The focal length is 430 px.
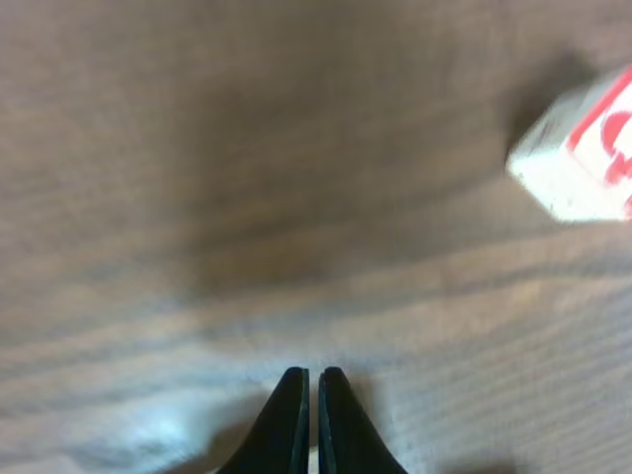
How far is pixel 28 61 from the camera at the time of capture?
131mm

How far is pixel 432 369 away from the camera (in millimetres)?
146

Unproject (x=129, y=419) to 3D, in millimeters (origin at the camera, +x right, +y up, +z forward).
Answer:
(-60, -59, 136)

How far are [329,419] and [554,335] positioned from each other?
11.6 centimetres

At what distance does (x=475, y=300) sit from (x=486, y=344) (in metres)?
0.016

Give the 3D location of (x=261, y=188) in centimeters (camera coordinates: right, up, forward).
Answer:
(-1.8, 1.6, 13.9)

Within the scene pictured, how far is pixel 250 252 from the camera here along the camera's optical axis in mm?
139

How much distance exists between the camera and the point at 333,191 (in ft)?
0.463

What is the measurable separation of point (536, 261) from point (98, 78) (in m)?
0.157

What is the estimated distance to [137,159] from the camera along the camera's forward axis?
0.441ft

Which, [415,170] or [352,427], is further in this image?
[415,170]

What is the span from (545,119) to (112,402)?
17.0 centimetres

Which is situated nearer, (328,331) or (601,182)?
(601,182)

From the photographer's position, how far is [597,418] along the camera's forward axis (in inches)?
5.99

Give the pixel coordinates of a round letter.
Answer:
[608,142]

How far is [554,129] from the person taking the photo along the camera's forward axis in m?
0.130

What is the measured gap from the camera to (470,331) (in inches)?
5.78

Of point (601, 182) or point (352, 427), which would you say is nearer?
point (352, 427)
